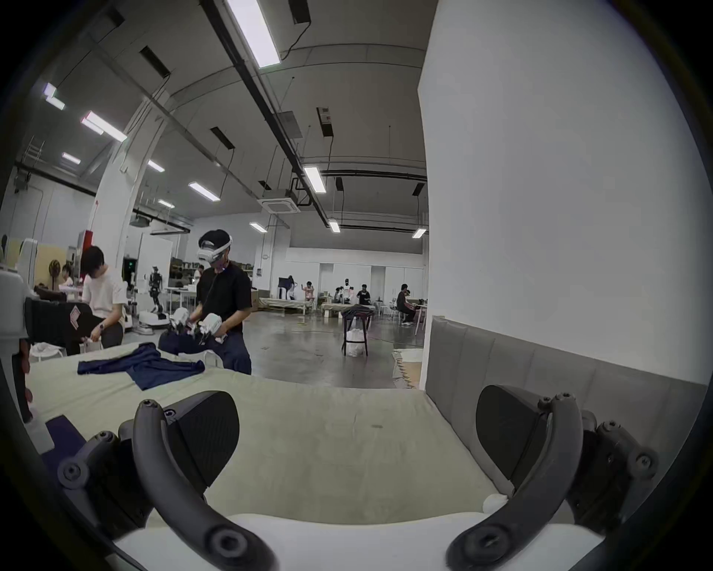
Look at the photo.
Q: From where this photo was taken, how far away is point <179, 221>? Measure in m. Return JSON.
A: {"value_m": 8.72}
Q: What's the distance from my viewpoint to point <476, 354>? Measure in m. Return JSON.
A: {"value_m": 0.55}
Q: How much further from the lens than point <341, 130> is point <221, 160>? Measure in m. Return JSON.
A: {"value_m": 0.85}
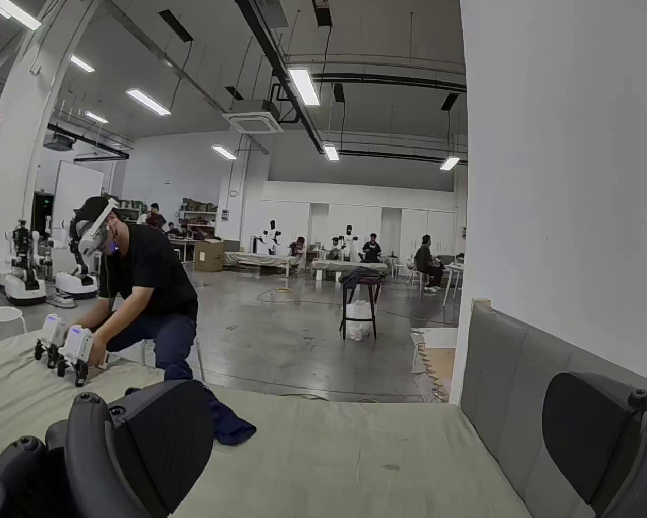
Q: From where this photo was taken, how far away is point <336, 52>? Measure in m. Return JSON.
A: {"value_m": 5.58}
Q: What's the distance from my viewpoint to point <345, 339>? Measure in m. Return JSON.
A: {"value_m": 3.13}
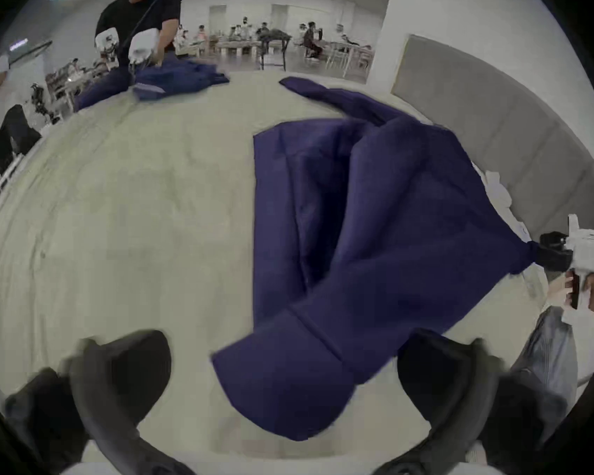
Q: From where this photo was taken, how far away is point <255, 91>? Measure in m. Return JSON.
A: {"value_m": 0.42}
Q: What's the distance from my viewpoint to point <329, 106>? Measure in m. Return JSON.
A: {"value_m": 0.41}
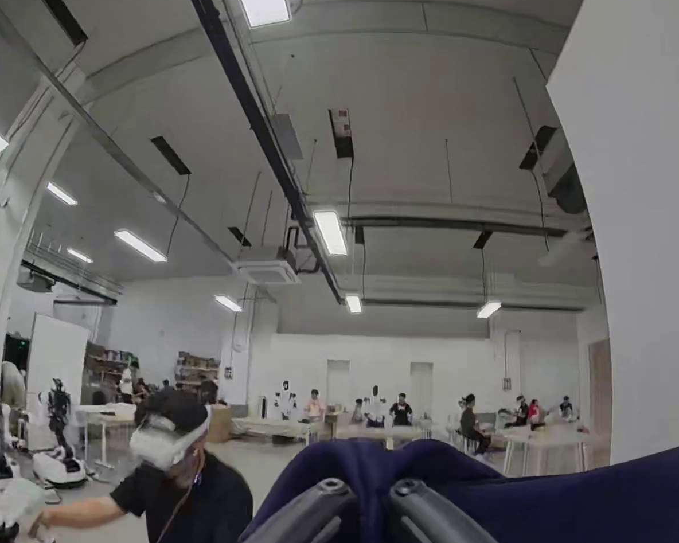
Q: From where this photo was taken, how far away is point <378, 116>? Measure in m. Return JSON.
A: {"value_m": 4.78}
Q: What's the distance from my viewpoint to point <644, 272>? Measure in m. Return JSON.
A: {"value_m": 0.80}
